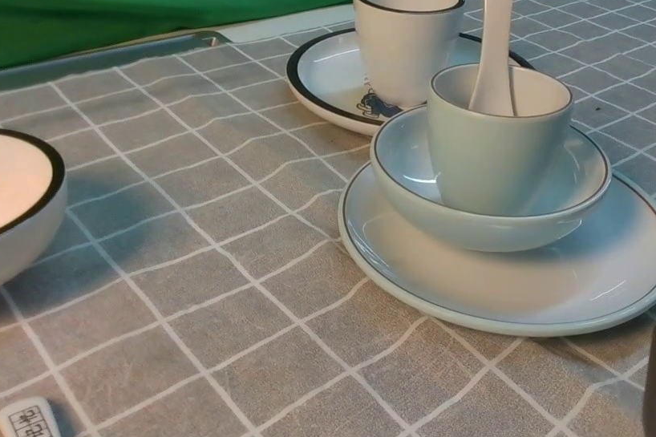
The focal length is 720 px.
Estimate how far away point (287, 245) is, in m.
0.390
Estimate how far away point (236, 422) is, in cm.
29.3
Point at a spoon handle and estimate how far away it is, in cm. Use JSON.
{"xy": [491, 95], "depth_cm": 39.4}
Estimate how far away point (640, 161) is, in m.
0.512
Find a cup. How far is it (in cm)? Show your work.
Location: (409, 11)
Opposite edges: (357, 34), (451, 50)
Size in the image = √((451 − 357)² + (50 − 34)²) = 95 px
Physical size ≈ 6.6 cm
Depth = focal length × physical size ÷ size in the image = 720 × 6.6 ÷ 95 = 50.0 cm
